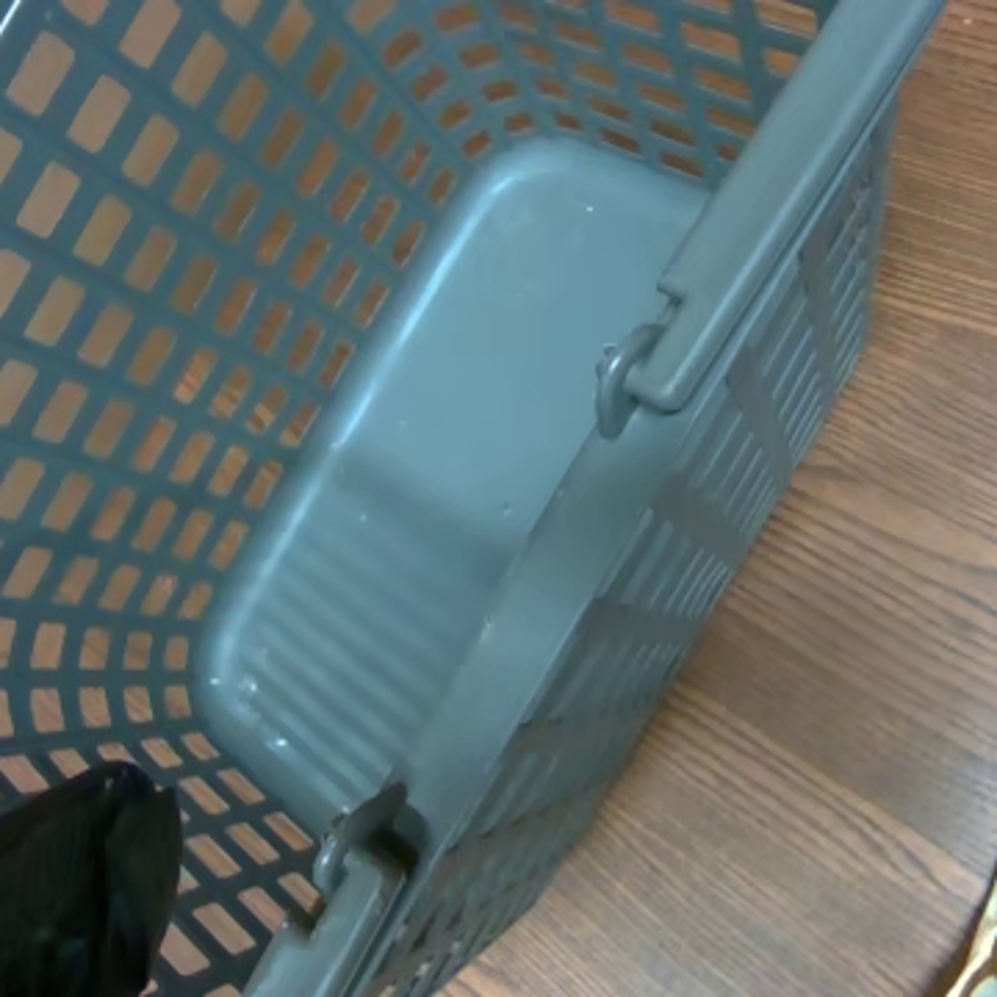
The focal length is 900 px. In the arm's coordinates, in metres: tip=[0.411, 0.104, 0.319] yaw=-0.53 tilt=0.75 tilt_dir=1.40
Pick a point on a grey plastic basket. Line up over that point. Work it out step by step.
Grey plastic basket: at (281, 350)
Spot straight below the gripper: (826, 745)
Gap right in the picture ≈ -0.242 m
Gap up in the picture ≈ 0.184 m
Picture right, in the arm's axes = (cos(yaw), sin(yaw)) = (cos(-0.53), sin(-0.53)) = (0.863, -0.506)
Picture up, in the arm's axes = (-sin(yaw), cos(yaw)) = (0.506, 0.863)
Move = gap right × picture right + gap up × picture up = -0.242 × (0.863, -0.506) + 0.184 × (0.506, 0.863) = (-0.116, 0.281) m
Goal = tip + move = (0.411, 0.104) + (-0.116, 0.281) = (0.295, 0.385) m
Length of the move = √((-0.116)² + 0.281²) = 0.304 m
Already lined up (within 0.02 m)? 0.304 ≥ 0.02, so no
